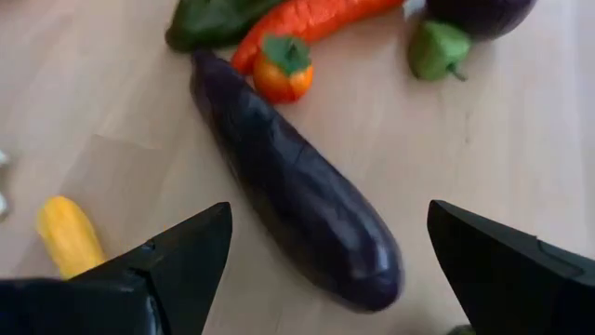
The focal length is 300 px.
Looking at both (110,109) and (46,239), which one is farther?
(110,109)

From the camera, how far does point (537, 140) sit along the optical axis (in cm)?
18.8

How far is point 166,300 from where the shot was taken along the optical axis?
66mm

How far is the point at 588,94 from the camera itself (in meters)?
0.204

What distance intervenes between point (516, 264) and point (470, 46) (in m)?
0.190

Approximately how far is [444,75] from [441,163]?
6.0 centimetres

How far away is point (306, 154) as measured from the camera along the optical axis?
0.135 metres

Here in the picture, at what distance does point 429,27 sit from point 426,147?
0.075 meters

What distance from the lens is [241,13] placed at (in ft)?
0.582

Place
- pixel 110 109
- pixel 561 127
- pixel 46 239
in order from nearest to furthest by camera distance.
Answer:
pixel 46 239
pixel 110 109
pixel 561 127

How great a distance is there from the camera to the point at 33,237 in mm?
143

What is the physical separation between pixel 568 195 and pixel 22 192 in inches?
11.81

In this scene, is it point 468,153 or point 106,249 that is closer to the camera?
point 106,249

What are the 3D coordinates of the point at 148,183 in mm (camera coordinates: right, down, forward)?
(-77, 8, 157)

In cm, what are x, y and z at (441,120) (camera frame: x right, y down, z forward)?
(9.0, -2.9, 18.6)

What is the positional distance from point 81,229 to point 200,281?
0.087m

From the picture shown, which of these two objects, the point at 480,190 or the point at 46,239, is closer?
the point at 46,239

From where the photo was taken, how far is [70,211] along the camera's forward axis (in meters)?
0.136

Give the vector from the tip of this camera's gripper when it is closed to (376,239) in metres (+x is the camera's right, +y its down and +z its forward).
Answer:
(0.023, 0.011, 0.015)

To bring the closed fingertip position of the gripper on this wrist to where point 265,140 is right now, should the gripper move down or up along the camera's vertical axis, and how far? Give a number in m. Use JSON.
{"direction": "up", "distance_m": 0.031}

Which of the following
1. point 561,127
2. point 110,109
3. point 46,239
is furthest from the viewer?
point 561,127

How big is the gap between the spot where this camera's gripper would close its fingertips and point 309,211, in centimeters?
1.7

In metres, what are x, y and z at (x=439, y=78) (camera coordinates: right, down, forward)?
(0.094, -0.058, 0.195)

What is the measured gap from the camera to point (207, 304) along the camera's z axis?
88mm

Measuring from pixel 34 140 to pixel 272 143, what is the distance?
0.130m

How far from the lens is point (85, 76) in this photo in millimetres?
173

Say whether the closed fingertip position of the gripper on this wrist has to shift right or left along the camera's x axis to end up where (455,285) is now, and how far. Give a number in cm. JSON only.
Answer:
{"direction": "right", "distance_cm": 3.8}
